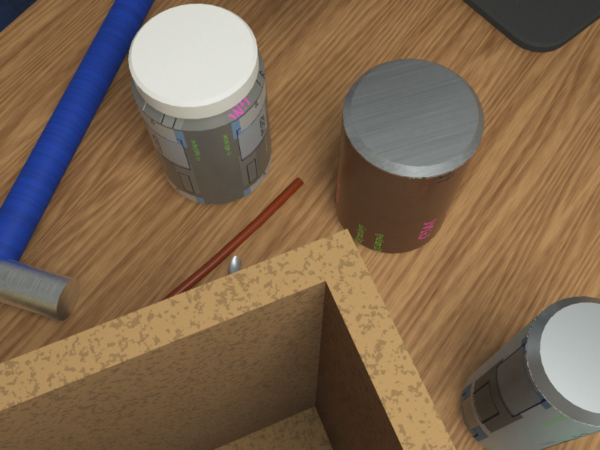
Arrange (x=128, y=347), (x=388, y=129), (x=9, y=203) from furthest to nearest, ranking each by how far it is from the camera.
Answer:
(x=9, y=203)
(x=388, y=129)
(x=128, y=347)

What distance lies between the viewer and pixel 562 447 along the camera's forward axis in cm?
37.6

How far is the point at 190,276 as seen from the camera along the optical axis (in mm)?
415

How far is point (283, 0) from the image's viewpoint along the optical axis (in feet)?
1.691

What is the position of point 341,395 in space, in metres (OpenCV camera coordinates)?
(0.016, 0.064, 0.246)

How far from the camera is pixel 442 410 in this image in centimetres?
38.5

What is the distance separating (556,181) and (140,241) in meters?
0.283

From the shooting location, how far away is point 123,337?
17.9 cm

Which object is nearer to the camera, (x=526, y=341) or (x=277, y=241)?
(x=526, y=341)

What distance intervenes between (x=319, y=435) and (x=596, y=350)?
0.171 meters

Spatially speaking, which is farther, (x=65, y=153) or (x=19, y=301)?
(x=65, y=153)

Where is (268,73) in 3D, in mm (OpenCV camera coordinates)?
(-23, -112, 486)

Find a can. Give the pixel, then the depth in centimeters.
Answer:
(404,152), 33.0 centimeters

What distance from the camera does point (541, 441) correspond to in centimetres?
30.7

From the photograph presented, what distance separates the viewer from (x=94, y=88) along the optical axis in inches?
17.94

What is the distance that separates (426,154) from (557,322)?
10.6cm

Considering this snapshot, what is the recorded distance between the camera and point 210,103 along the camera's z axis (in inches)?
13.36

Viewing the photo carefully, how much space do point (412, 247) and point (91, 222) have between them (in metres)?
0.211
